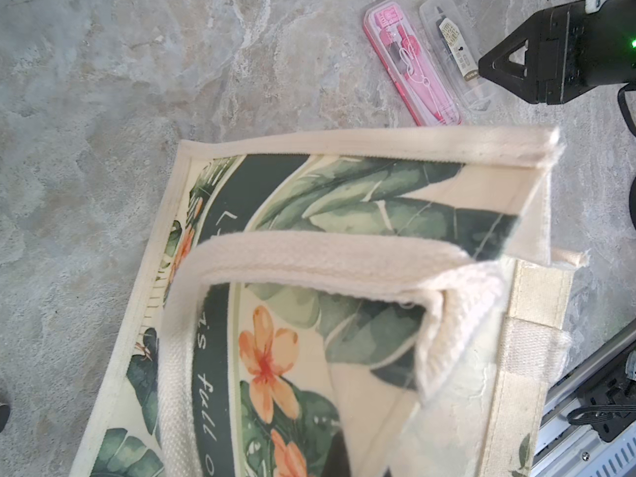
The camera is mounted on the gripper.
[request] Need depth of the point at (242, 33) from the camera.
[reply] 370 millimeters
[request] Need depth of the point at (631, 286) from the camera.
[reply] 397 millimeters
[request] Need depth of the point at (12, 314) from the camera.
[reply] 325 millimeters
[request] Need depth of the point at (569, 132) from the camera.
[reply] 407 millimeters
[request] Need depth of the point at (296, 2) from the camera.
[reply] 379 millimeters
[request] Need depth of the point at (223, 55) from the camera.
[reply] 366 millimeters
